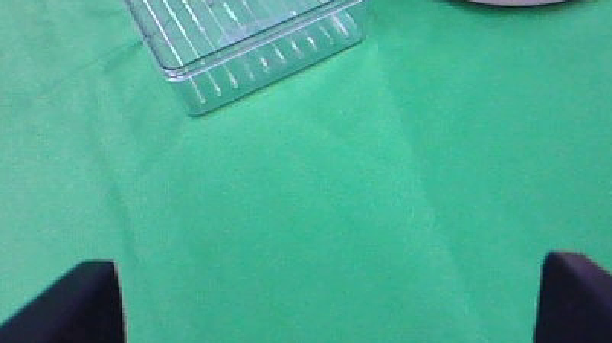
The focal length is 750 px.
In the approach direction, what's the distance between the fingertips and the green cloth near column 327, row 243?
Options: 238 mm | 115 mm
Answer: 238 mm
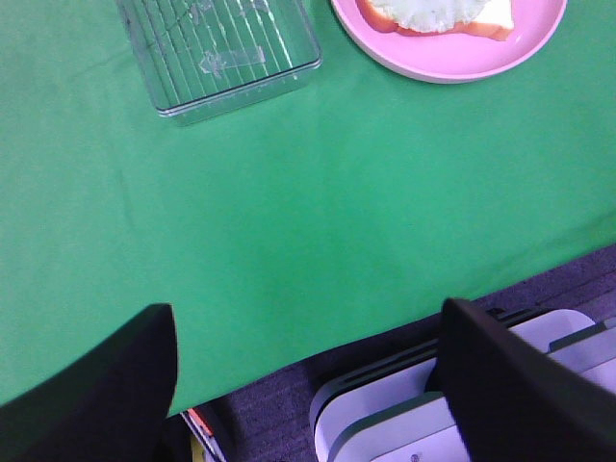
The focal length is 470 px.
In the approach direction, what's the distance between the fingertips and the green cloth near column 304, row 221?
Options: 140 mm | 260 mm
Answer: 260 mm
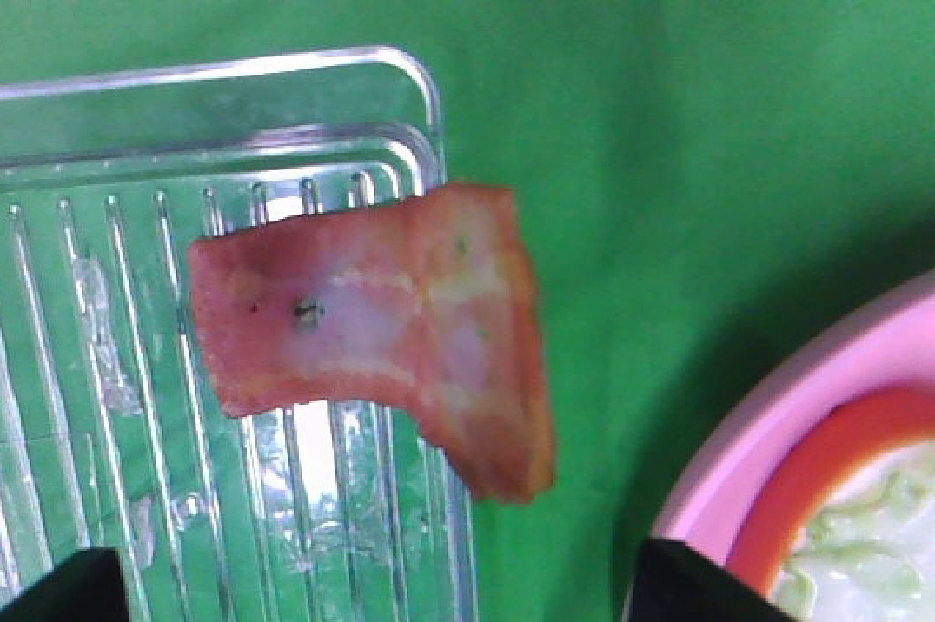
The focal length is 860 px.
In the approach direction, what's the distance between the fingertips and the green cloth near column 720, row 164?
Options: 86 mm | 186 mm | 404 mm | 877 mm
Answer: 86 mm
